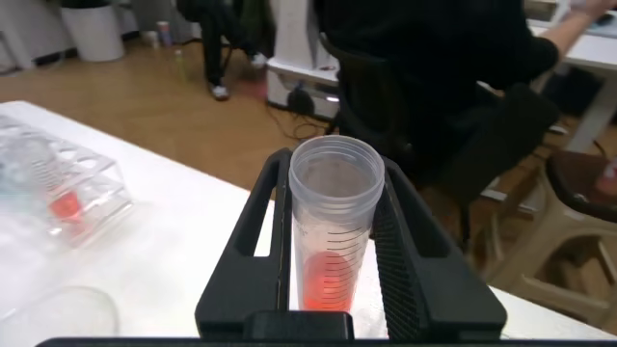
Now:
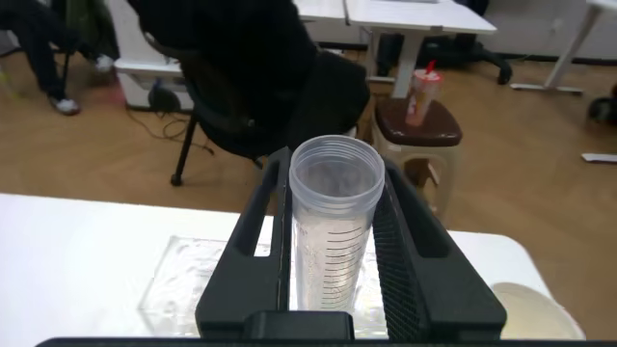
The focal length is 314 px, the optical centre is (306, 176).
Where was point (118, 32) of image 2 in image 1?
[279, 34]
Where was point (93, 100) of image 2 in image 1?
[241, 91]
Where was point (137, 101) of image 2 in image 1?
[277, 99]
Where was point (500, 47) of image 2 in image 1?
out of view
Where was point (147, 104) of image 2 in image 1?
[284, 103]
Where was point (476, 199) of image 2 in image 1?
out of view
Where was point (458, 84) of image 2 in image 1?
out of view
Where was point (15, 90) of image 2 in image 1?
[186, 72]
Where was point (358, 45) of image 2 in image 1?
hidden
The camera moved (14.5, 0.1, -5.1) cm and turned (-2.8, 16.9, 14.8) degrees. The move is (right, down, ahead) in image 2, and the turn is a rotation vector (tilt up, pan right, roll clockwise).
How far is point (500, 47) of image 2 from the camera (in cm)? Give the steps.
In image 1: out of view, so can't triangulate
Depth by eye ≈ 284.1 cm
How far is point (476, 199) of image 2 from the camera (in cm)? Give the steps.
In image 1: out of view, so can't triangulate
Depth by eye ≈ 150.4 cm
